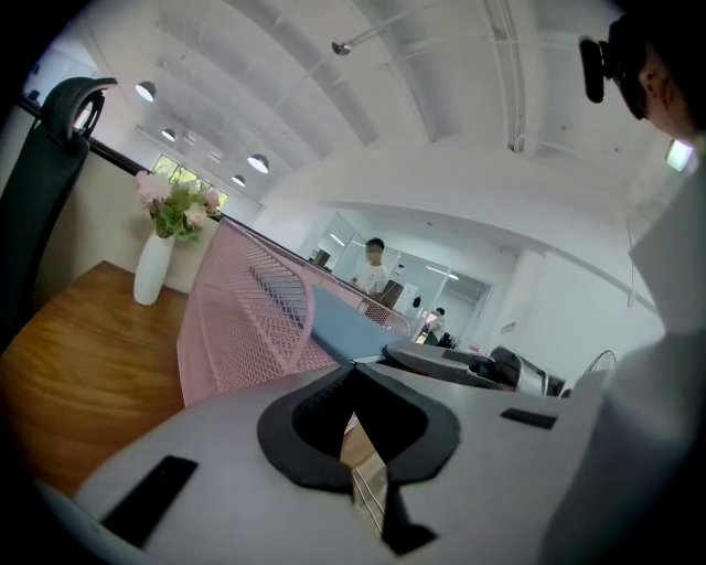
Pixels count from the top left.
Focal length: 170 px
[request] Distance of the organizer near (244, 321) from the lens? A rough figure will do.
[reply] 0.1 m
[request] I'd like the distance from the camera to the spot at (424, 164). A rough figure will do.
[reply] 1.9 m
[request] Please report the distance between the lens and the spot at (203, 294). A rough figure will do.
[reply] 0.2 m
